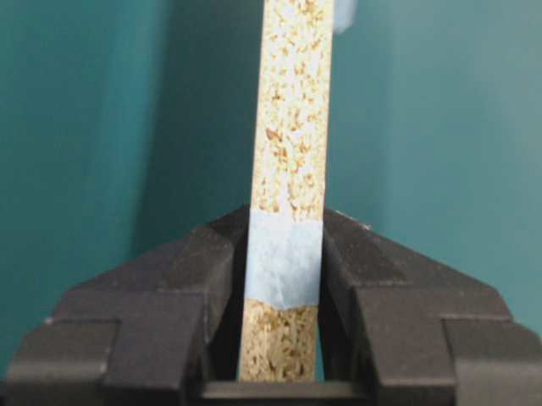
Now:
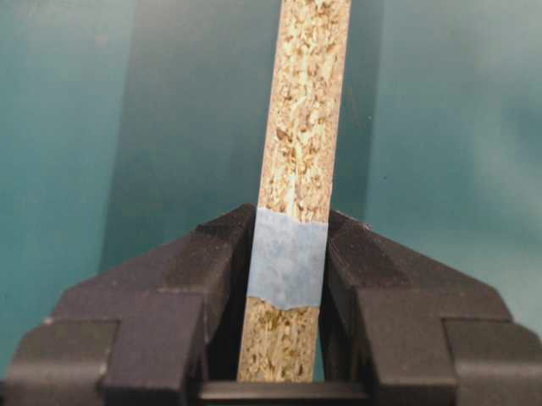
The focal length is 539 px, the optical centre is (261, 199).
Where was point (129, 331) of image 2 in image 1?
on the gripper
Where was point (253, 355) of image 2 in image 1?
moved
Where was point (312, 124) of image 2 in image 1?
moved
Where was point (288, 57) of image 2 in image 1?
moved
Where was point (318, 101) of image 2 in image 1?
moved
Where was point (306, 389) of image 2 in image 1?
on the gripper
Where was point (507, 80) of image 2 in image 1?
out of view
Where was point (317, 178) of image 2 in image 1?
moved
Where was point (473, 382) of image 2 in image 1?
on the gripper
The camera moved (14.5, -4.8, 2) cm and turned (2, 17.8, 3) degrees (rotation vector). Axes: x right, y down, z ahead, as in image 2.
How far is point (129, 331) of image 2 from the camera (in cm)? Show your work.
Match in image 1: it moves with the camera, so can't triangulate
Depth ≈ 7.2 cm
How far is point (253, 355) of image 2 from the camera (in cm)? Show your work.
Match in image 1: it moved, so can't triangulate
Depth ≈ 12.1 cm
